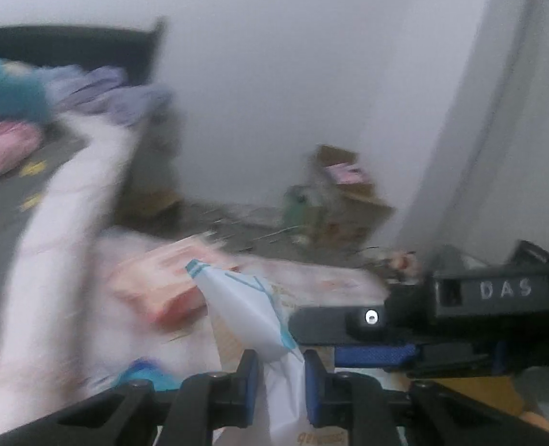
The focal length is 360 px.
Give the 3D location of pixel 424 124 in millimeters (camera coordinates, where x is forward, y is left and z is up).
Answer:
(1649, -738, 513)

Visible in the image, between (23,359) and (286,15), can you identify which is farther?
(286,15)

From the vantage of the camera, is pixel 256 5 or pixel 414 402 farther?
pixel 256 5

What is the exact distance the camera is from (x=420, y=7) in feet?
5.369

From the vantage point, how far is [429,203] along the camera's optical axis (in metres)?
1.715

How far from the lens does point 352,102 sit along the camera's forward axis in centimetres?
197.4

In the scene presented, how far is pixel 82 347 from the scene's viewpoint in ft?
1.228

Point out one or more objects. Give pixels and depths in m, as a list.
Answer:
- white soft tissue pack (247, 307): 0.151 m
- rolled white blanket (55, 254): 0.427 m

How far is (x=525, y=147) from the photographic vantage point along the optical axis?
1361 millimetres

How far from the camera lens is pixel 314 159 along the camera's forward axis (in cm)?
202.7

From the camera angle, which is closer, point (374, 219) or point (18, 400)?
point (18, 400)

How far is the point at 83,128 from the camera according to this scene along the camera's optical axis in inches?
42.37

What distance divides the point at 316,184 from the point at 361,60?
0.778 m

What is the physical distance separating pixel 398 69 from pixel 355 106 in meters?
0.342

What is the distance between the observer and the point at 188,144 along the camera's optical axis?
6.191 feet

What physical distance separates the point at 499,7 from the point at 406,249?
141.4 centimetres

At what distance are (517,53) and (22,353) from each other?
2.127m

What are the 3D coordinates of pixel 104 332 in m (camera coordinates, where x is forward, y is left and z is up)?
(0.411, 0.221, -0.135)
